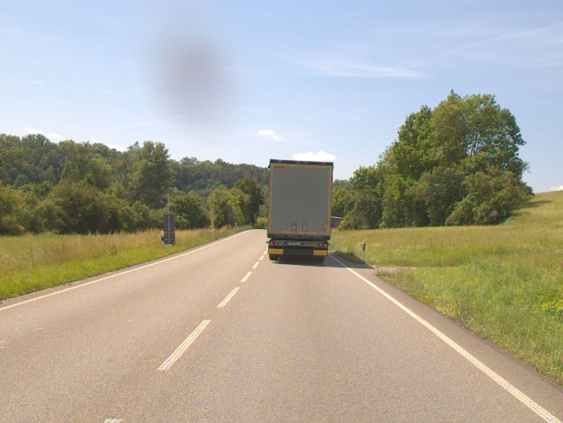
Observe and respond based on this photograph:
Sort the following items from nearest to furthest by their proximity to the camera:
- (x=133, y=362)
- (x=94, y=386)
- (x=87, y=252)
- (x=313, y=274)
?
(x=94, y=386)
(x=133, y=362)
(x=313, y=274)
(x=87, y=252)

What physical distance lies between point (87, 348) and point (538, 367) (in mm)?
5393

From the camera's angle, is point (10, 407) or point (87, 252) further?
point (87, 252)

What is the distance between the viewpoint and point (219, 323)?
1150 centimetres

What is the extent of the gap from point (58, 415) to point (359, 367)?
3.36 m

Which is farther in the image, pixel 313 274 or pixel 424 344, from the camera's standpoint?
pixel 313 274

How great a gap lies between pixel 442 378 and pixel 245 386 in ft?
6.83

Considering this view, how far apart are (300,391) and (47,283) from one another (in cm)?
1134

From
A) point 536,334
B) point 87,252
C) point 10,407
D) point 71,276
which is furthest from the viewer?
point 87,252

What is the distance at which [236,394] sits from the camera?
6.77 metres

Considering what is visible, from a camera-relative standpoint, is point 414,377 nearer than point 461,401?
No

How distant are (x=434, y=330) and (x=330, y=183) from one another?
17484 mm

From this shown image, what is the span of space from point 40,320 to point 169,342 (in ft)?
9.98

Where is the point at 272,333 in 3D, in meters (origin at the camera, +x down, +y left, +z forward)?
(1.67, 0.13, 10.49)

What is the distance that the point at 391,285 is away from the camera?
65.3ft

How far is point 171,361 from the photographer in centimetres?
834

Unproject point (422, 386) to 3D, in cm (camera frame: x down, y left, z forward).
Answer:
(164, -139, 712)

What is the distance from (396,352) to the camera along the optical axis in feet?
29.6

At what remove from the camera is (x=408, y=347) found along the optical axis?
9.44m

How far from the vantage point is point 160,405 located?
616 cm

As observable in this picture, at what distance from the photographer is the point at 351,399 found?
21.5 ft

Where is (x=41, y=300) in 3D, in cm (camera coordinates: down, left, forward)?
(162, 456, 1420)

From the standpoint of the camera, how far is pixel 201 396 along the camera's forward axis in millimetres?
6729
